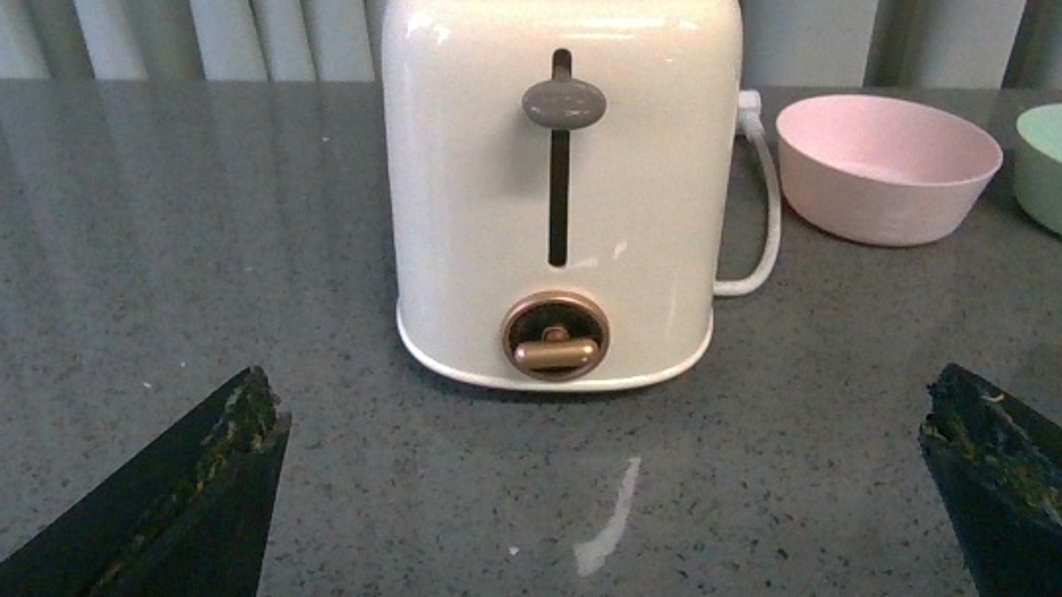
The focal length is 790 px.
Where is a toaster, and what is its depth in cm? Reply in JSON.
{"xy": [562, 93], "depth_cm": 23.3}
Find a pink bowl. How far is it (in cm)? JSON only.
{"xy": [885, 192], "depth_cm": 39.4}
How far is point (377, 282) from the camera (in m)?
0.39
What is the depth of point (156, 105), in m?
0.60
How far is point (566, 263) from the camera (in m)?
0.28
